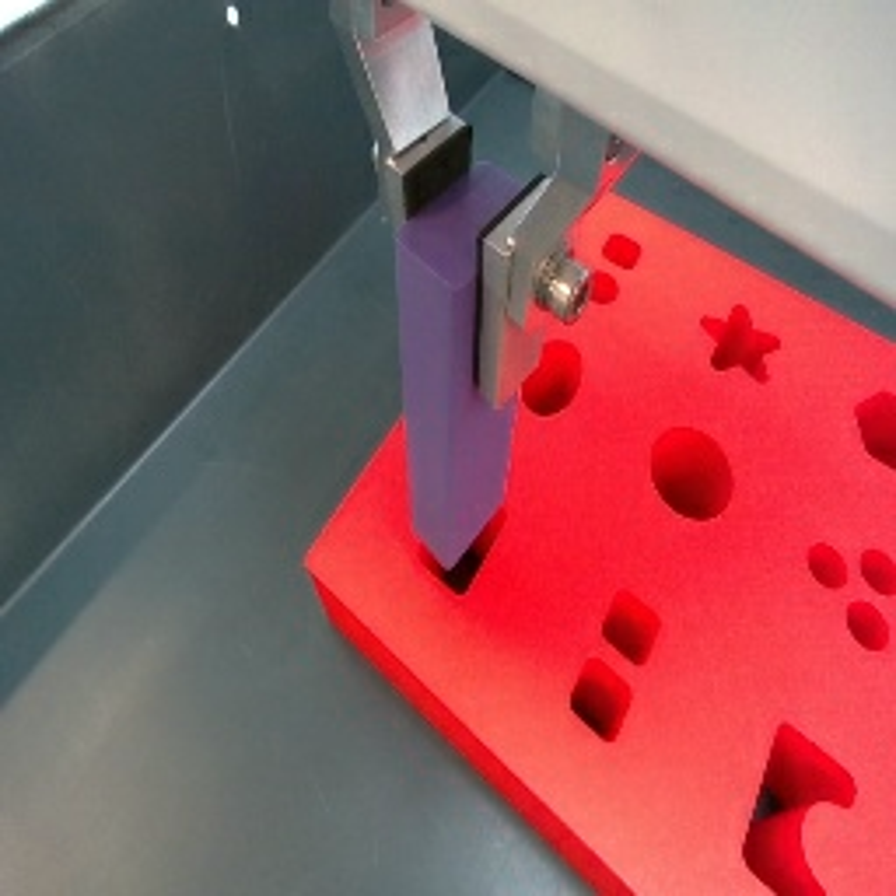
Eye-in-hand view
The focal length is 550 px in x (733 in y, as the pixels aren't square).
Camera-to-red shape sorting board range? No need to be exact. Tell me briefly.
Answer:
Maybe 20 cm.
